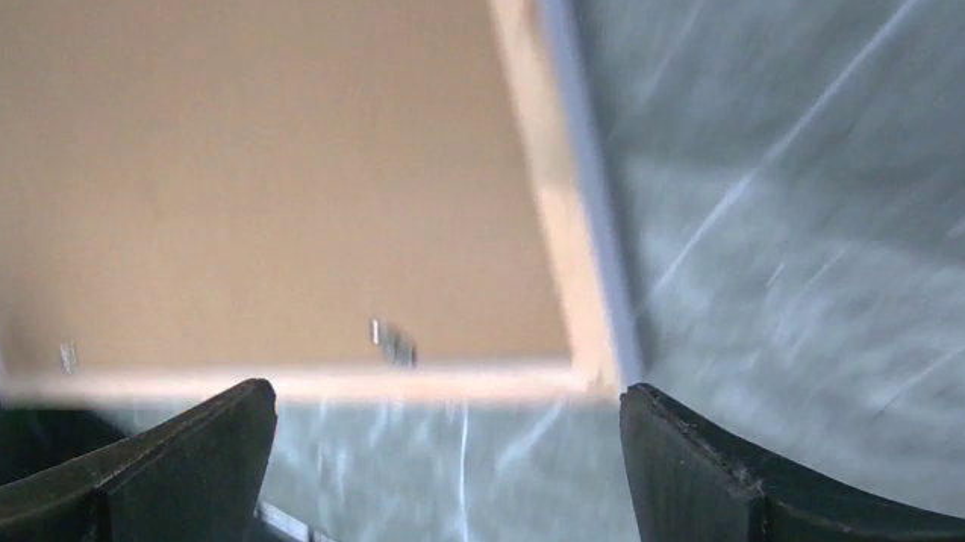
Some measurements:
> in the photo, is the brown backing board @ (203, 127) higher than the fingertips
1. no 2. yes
2
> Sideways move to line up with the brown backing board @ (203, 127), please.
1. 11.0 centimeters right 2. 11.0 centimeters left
2
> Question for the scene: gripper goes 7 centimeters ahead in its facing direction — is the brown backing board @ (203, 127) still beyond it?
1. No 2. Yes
2
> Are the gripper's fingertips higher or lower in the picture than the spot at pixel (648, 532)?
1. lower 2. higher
2
